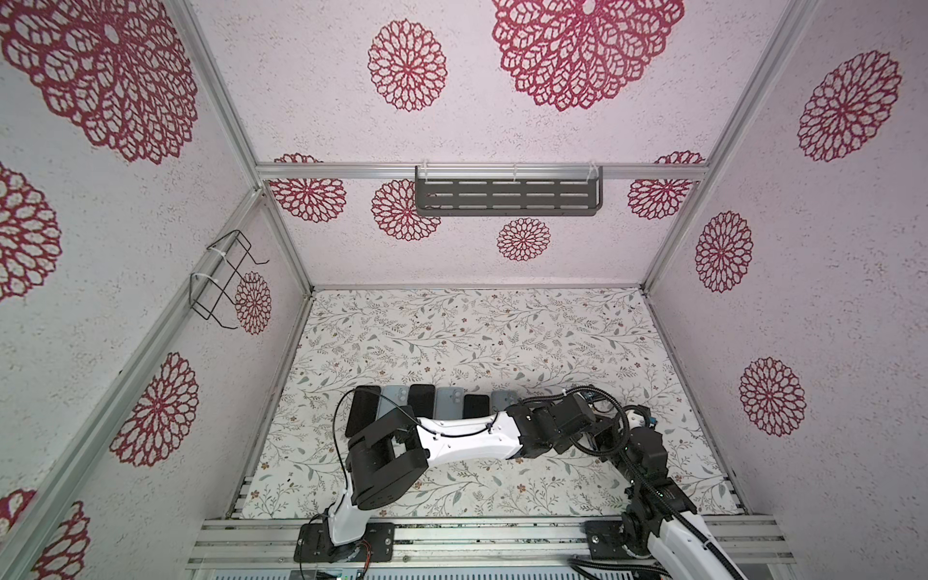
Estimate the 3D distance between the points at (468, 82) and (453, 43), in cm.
7.7
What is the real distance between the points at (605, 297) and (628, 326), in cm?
12.9
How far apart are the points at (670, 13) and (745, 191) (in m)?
0.424
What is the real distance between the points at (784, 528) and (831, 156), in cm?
75.7
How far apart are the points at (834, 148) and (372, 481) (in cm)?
97.1
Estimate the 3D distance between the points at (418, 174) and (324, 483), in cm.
78.8
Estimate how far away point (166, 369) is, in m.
0.683
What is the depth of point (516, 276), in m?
1.263
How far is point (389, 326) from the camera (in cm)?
112.8
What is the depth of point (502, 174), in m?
0.938
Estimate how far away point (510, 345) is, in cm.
108.6
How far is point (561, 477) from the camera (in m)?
0.850
